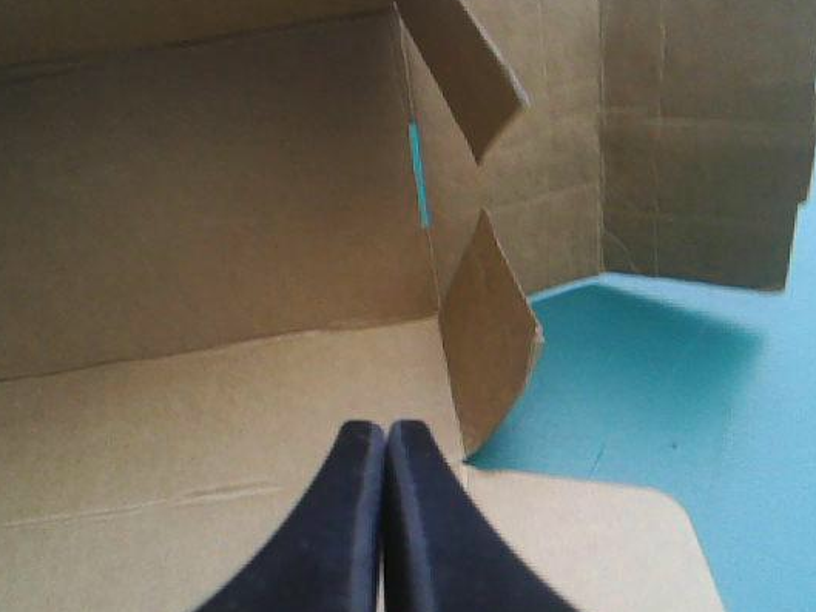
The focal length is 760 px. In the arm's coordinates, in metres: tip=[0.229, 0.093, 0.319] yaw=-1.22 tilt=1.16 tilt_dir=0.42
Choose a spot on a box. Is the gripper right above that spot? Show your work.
Box: at (127, 347)
Going straight down, the gripper lands: below the image
Error right in the image: about -0.177 m
Error up in the image: about 0.220 m
Image right, in the arm's axes = (cos(yaw), sin(yaw)) = (cos(-1.22), sin(-1.22)) = (0.344, -0.939)
Image up, in the arm's axes = (-sin(yaw), cos(yaw)) = (0.939, 0.344)
Move = error right * image right + error up * image up = -0.177 * (0.344, -0.939) + 0.220 * (0.939, 0.344) = (0.146, 0.242) m
New position = tip + move = (0.229, 0.093) + (0.146, 0.242) = (0.375, 0.335) m
Distance to move = sqrt(0.146^2 + 0.242^2) = 0.283 m
Lined up (within 0.02 m)? 0.283 >= 0.02, so no
